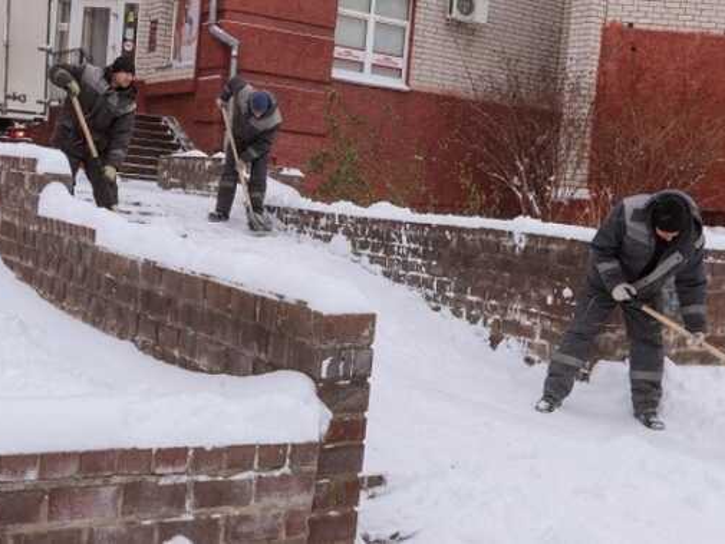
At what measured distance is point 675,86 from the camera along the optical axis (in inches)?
523

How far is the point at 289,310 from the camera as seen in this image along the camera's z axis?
312 centimetres

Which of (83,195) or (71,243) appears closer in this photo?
(71,243)

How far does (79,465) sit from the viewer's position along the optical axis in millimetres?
2569

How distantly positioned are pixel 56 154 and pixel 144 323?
2338 millimetres

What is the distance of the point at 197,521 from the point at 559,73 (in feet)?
40.0

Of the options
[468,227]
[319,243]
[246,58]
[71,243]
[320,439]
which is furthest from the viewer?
[246,58]

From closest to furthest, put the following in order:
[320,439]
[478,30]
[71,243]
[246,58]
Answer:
[320,439] < [71,243] < [246,58] < [478,30]

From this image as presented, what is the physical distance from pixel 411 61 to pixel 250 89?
5.96 metres

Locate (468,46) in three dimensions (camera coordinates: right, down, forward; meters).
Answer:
(1.65, -3.49, 15.14)

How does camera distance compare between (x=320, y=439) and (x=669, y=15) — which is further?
(x=669, y=15)

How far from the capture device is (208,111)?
43.4 ft

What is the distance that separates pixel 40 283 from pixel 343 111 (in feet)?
27.4

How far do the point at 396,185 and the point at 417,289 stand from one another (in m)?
5.72

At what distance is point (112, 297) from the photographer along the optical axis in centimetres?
466

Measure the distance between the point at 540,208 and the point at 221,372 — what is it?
970cm

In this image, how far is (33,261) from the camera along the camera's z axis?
5.91 m

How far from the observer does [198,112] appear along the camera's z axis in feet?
44.1

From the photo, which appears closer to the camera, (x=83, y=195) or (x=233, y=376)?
(x=233, y=376)

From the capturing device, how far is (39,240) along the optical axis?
5.78 meters

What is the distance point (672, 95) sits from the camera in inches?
518

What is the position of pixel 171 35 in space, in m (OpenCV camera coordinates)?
(-2.78, -3.45, 14.39)

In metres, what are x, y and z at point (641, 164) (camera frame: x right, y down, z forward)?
(3.38, -1.31, 11.78)
